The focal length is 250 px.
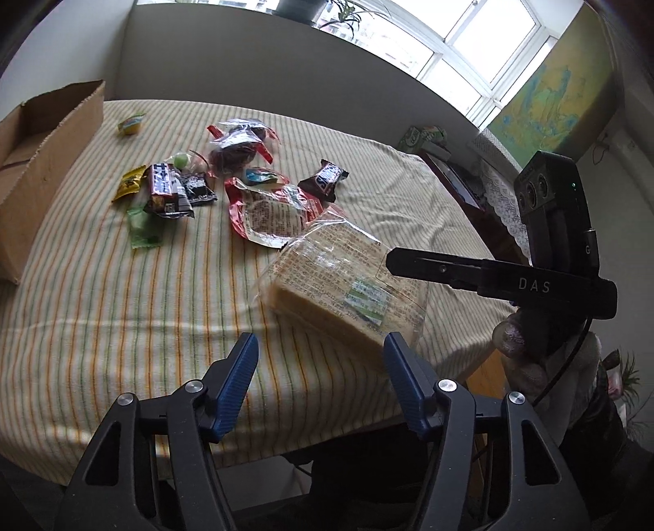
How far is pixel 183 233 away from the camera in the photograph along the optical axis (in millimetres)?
168

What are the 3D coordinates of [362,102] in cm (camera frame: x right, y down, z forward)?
(14.6, -60.8, 75.1)

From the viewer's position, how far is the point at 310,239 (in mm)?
170

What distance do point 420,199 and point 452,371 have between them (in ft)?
0.936

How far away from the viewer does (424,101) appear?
776 mm

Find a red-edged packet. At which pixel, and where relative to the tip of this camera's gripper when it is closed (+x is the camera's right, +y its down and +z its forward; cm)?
[266,213], offset (-4.6, -8.3, 7.0)

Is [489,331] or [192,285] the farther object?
[489,331]

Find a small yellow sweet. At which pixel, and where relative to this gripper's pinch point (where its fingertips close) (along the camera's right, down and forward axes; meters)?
(132,123), offset (-0.217, -0.204, 0.058)

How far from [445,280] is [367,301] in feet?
0.174

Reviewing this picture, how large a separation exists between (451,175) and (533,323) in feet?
3.167

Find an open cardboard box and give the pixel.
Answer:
(37,155)

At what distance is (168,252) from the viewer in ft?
0.506

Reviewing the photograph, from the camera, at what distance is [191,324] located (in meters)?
0.136

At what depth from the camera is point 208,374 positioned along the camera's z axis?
0.081 m

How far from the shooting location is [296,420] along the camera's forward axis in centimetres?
14.0

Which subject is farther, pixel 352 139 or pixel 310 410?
pixel 352 139

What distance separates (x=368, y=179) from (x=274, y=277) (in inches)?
10.22

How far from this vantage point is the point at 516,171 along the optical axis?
1.179 m

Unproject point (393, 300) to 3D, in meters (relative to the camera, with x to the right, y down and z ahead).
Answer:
(0.051, 0.020, 0.174)

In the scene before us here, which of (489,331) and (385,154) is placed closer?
(489,331)
